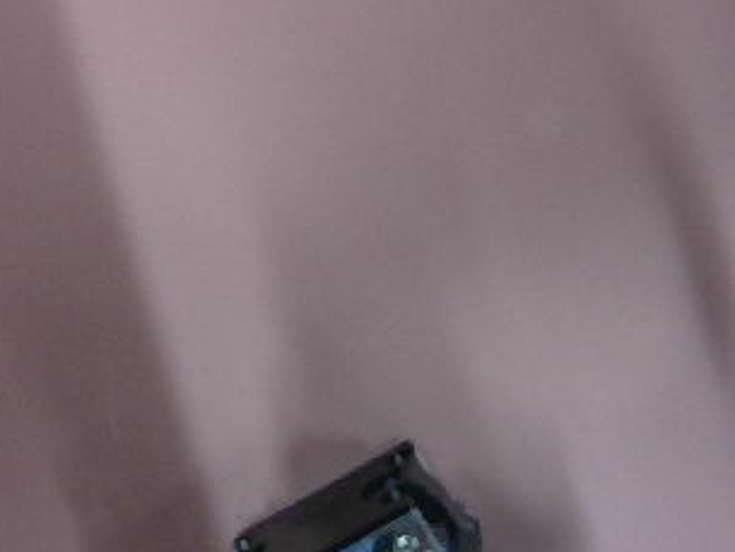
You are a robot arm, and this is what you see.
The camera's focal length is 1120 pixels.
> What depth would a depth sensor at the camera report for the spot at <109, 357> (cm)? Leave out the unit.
17
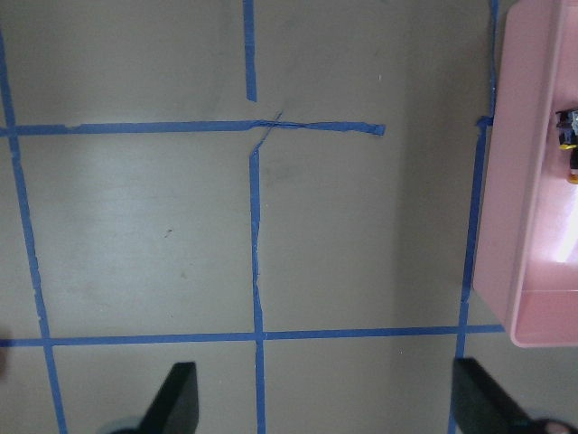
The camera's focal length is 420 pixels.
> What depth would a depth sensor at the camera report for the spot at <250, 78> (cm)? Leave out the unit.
42
